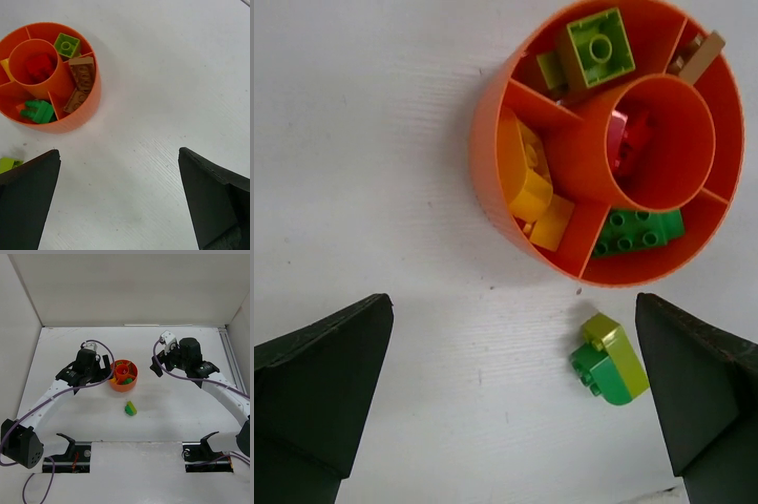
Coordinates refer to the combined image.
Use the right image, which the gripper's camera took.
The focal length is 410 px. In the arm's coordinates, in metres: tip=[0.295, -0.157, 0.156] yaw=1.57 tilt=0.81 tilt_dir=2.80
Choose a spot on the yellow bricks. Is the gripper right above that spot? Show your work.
Yellow bricks: at (529, 189)
Spot straight below the gripper: (449, 255)
Error right in the image: about 0.030 m
Error up in the image: about 0.042 m
Image right, in the arm's axes = (cos(yaw), sin(yaw)) = (cos(1.57), sin(1.57)) = (0.001, 1.000)
Image up, in the arm's axes = (-sin(yaw), cos(yaw)) = (-1.000, 0.001)
Move = error right * image right + error up * image up = 0.030 * (0.001, 1.000) + 0.042 * (-1.000, 0.001) = (-0.042, 0.030) m
Target = tip + move = (0.295, -0.157) + (-0.042, 0.030) = (0.253, -0.127) m
Distance to move = sqrt((-0.042)^2 + 0.030^2) = 0.052 m
Lined up (within 0.02 m)? 0.052 >= 0.02, so no
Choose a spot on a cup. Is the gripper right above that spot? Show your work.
Cup: at (682, 117)
Spot straight below the gripper: (449, 255)
Error right in the image: about 0.104 m
Error up in the image: about 0.078 m
Image right, in the arm's axes = (cos(yaw), sin(yaw)) = (cos(1.57), sin(1.57)) = (0.001, 1.000)
Image up, in the arm's axes = (-sin(yaw), cos(yaw)) = (-1.000, 0.001)
Move = error right * image right + error up * image up = 0.104 * (0.001, 1.000) + 0.078 * (-1.000, 0.001) = (-0.078, 0.104) m
Target = tip + move = (0.295, -0.157) + (-0.078, 0.104) = (0.217, -0.053) m
Distance to move = sqrt((-0.078)^2 + 0.104^2) = 0.130 m
Lined up (within 0.02 m)? 0.130 >= 0.02, so no
